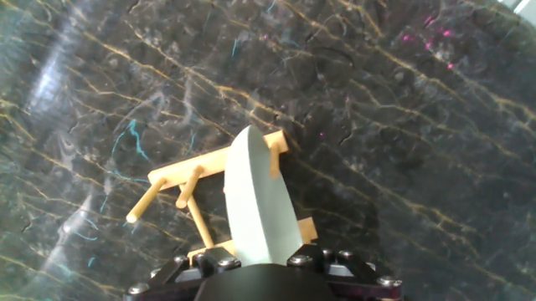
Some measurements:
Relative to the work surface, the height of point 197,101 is 0 centimeters.
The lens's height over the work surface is 39 centimeters.
